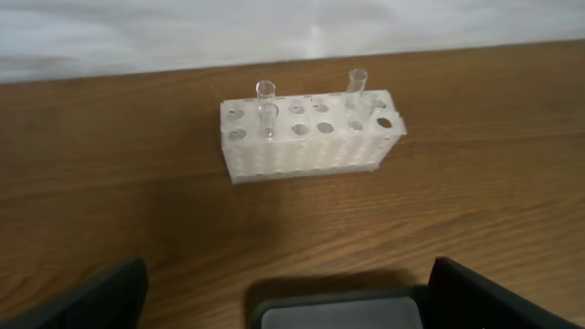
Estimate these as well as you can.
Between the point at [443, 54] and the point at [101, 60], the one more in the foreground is the point at [101, 60].
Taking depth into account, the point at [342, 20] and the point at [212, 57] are seven inches apart.
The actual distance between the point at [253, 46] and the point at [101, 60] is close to eight inches.
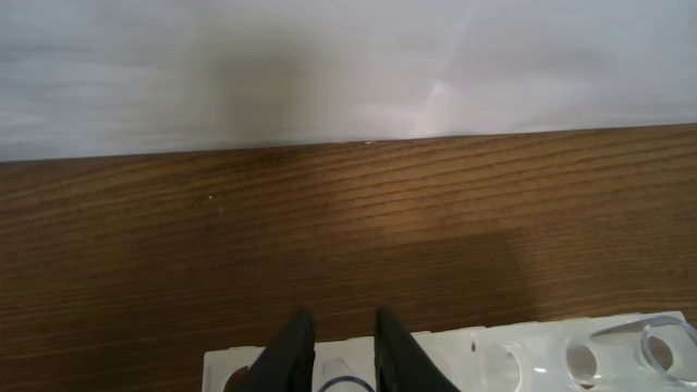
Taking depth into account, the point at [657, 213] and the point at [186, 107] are thirteen inches apart.
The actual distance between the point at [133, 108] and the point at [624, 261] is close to thirteen inches.
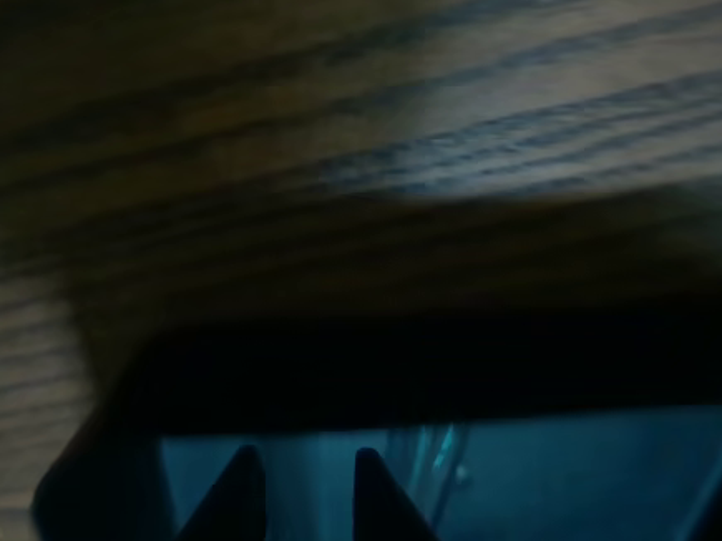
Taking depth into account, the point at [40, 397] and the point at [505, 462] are five inches apart.
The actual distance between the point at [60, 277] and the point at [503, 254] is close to four inches.
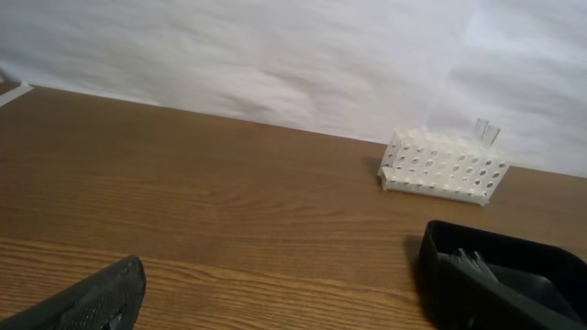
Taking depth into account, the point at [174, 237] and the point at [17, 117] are sixteen inches apart.
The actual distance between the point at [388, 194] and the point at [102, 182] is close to sixteen inches.
